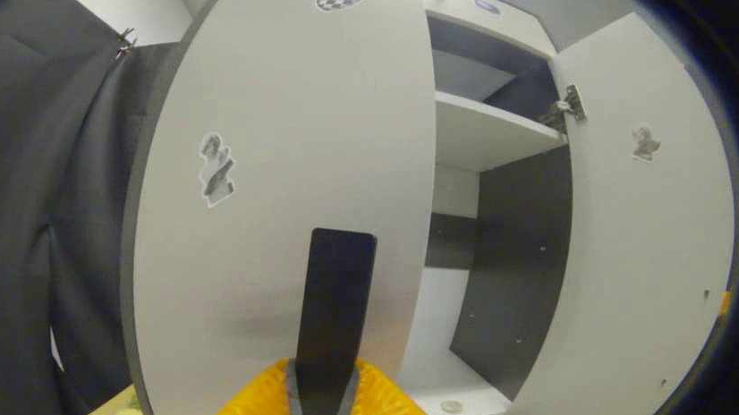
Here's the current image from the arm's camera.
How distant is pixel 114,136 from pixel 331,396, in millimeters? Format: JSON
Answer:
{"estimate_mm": 857}
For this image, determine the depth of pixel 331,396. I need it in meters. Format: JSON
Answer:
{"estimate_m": 0.109}
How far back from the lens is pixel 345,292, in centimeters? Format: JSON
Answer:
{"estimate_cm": 12.4}
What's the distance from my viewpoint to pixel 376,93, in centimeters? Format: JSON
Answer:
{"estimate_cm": 20.3}
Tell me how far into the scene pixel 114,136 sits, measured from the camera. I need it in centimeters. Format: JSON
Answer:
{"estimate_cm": 52.6}
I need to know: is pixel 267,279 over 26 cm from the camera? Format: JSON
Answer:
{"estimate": false}
